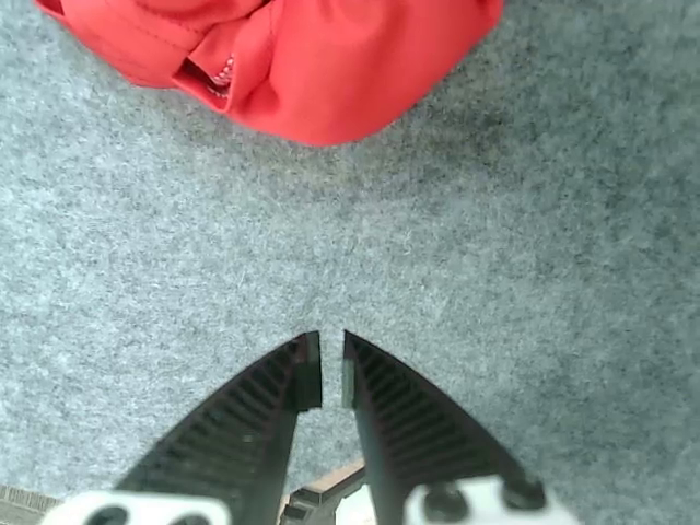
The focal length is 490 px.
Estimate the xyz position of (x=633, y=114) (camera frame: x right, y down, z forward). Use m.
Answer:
(0.106, -0.056, 0.184)

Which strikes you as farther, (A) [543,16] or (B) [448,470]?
(A) [543,16]

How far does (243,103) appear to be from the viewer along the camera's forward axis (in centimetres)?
15.5

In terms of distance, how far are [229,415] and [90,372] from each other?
15.5 cm

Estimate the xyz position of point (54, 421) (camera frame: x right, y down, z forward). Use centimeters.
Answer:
(-13.8, 7.4, 23.2)

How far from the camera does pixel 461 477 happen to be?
0.081 meters

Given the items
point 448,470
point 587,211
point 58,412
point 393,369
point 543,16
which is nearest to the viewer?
point 448,470

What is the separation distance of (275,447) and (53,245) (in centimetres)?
15.6

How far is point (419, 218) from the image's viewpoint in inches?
7.72

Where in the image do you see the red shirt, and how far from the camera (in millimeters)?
(318,56), 133 millimeters

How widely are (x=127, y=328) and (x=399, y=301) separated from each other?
11.8cm

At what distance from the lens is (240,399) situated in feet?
0.343

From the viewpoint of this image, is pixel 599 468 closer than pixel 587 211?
No

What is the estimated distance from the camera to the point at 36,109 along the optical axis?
183mm

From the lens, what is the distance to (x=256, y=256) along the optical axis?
0.664 ft

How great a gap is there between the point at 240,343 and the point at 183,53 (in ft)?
0.393

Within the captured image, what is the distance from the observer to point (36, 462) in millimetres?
239

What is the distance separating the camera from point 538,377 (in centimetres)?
22.1
